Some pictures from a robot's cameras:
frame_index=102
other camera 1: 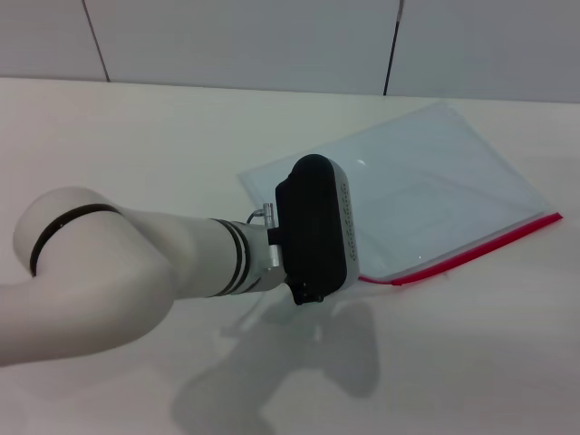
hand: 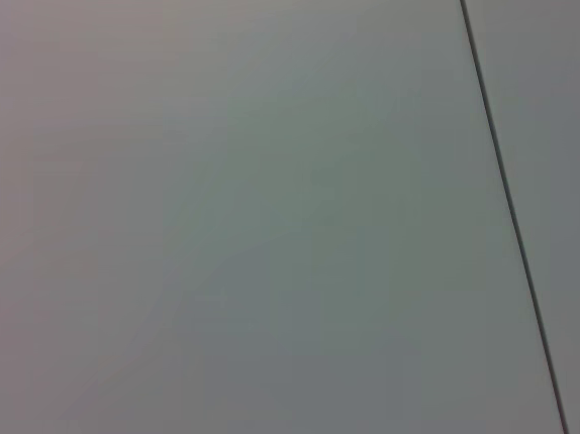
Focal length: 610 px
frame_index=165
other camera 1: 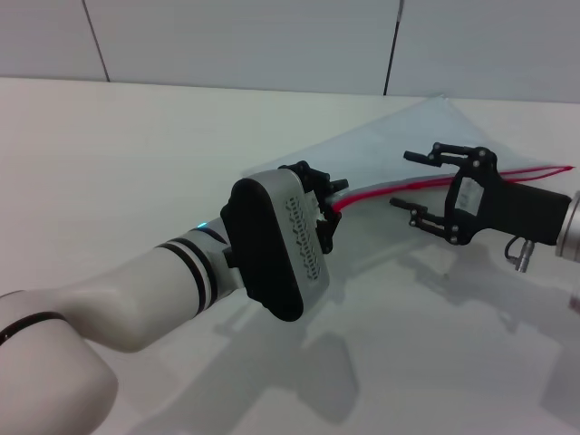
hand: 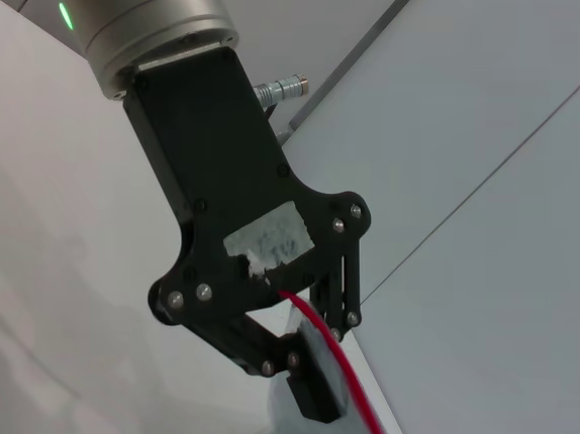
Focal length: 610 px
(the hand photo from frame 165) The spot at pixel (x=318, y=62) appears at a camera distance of 106 cm.
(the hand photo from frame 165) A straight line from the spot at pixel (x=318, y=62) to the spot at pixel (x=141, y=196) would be 60 cm long.
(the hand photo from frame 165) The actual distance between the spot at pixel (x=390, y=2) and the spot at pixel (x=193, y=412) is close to 82 cm.
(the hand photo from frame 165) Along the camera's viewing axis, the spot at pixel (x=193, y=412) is 37 cm out.
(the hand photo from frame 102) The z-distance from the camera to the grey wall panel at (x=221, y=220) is 39 cm.
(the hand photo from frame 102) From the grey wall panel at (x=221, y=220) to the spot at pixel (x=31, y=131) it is 13 cm.
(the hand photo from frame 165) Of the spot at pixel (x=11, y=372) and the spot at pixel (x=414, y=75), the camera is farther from the spot at pixel (x=414, y=75).
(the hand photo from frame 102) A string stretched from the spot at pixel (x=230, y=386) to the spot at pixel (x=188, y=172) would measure 14 cm.
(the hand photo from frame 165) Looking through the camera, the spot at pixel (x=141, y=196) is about 54 cm away.
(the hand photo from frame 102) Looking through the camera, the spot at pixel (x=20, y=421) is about 35 cm away.
